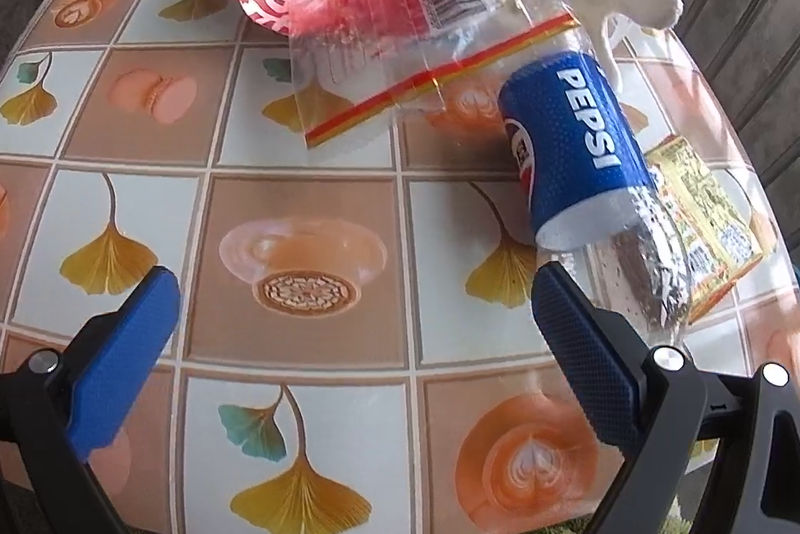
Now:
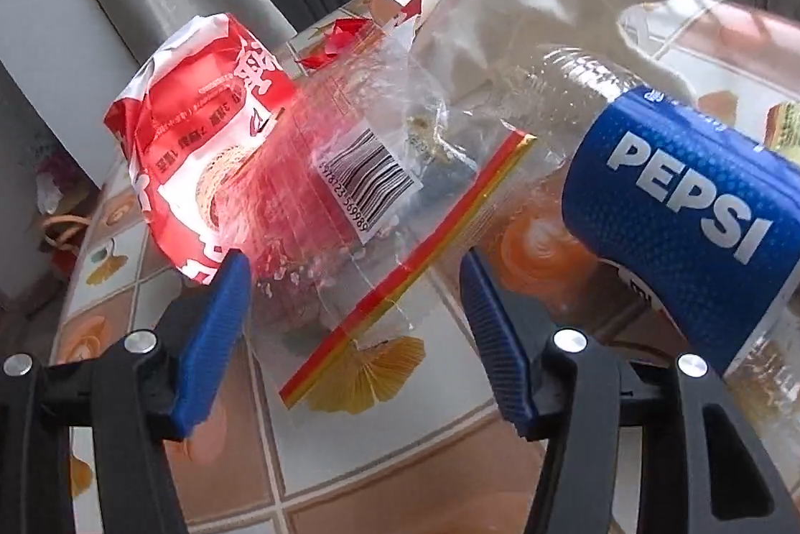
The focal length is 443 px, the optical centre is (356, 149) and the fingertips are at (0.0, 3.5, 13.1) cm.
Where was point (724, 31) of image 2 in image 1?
[682, 85]
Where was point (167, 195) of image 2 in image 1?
out of view
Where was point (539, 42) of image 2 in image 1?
out of view
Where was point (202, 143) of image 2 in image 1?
out of view
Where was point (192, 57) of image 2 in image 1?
out of view
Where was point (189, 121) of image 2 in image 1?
out of view
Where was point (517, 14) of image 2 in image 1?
out of view
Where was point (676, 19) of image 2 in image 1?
[657, 52]
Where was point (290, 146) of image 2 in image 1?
out of view
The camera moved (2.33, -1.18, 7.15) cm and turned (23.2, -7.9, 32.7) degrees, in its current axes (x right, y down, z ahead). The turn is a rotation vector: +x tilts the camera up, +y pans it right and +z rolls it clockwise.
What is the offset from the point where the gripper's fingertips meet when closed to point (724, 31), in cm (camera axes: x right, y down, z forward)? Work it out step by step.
In image 1: (682, 85)
Lens distortion: too large to triangulate
Depth ~ 19.6 cm
Right of the camera ~ 22.8 cm
Down from the camera ~ -7.3 cm
From the fingertips = (right, down, depth) - fingertips = (22.8, -7.3, 19.6) - (0.0, 3.5, 13.1) = (22.8, -10.8, 6.5) cm
Between the fingers? no
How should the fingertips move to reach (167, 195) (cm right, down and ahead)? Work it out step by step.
In image 1: out of view, so can't triangulate
Depth ~ 21.1 cm
Right of the camera ~ -9.7 cm
Down from the camera ~ 2.4 cm
From the fingertips = (right, down, depth) - fingertips = (-9.7, 2.4, 21.1) - (0.0, 3.5, 13.1) = (-9.7, -1.1, 8.0) cm
Between the fingers? no
